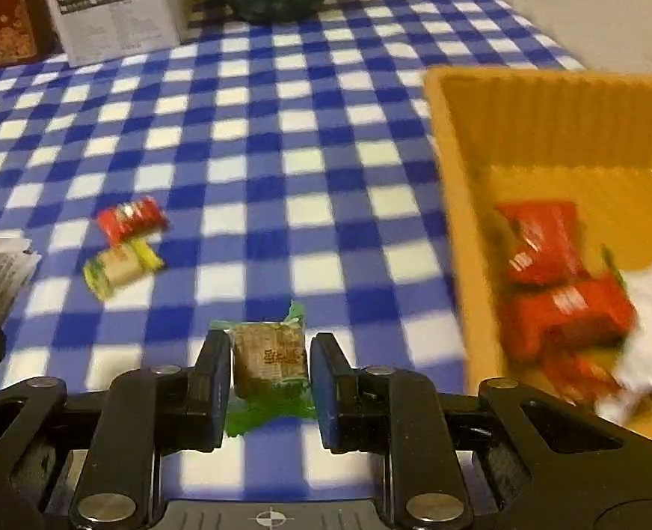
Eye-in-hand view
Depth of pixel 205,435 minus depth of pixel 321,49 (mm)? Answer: around -436 mm
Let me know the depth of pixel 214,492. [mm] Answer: around 226 mm
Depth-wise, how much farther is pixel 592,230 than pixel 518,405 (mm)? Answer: around 244 mm
